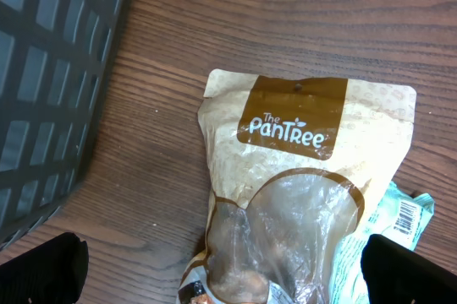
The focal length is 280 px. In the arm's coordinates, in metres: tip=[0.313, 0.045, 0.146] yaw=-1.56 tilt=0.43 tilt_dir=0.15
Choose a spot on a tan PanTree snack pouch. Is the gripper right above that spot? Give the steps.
Tan PanTree snack pouch: pixel (309, 136)
Going straight down, the gripper lands at: (223, 193)
Gap right in the image ≈ 0.060 m
Gap up in the image ≈ 0.043 m
Image right, in the arm's axes = (cos(yaw), sin(yaw)) = (cos(-1.56), sin(-1.56)) = (0.011, -1.000)
Image up, in the arm's axes = (-sin(yaw), cos(yaw)) = (1.000, 0.011)
Move = gap right · image right + gap up · image up = 0.060 · (0.011, -1.000) + 0.043 · (1.000, 0.011) = (0.044, -0.060) m
New position = tip + move = (0.313, 0.045) + (0.044, -0.060) = (0.357, -0.015) m
Distance to move = √(0.044² + (-0.060)²) = 0.074 m
Lined up (within 0.02 m)? 0.074 ≥ 0.02, so no
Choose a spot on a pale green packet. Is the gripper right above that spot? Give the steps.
Pale green packet: pixel (399, 219)
Going straight down, the gripper lands at: (223, 193)
Gap right in the image ≈ 0.138 m
Gap up in the image ≈ -0.021 m
Image right, in the arm's axes = (cos(yaw), sin(yaw)) = (cos(-1.56), sin(-1.56)) = (0.011, -1.000)
Image up, in the arm's axes = (-sin(yaw), cos(yaw)) = (1.000, 0.011)
Move = gap right · image right + gap up · image up = 0.138 · (0.011, -1.000) + (-0.021) · (1.000, 0.011) = (-0.019, -0.138) m
New position = tip + move = (0.313, 0.045) + (-0.019, -0.138) = (0.294, -0.093) m
Distance to move = √((-0.019)² + (-0.138)²) = 0.139 m
Lined up (within 0.02 m)? 0.139 ≥ 0.02, so no
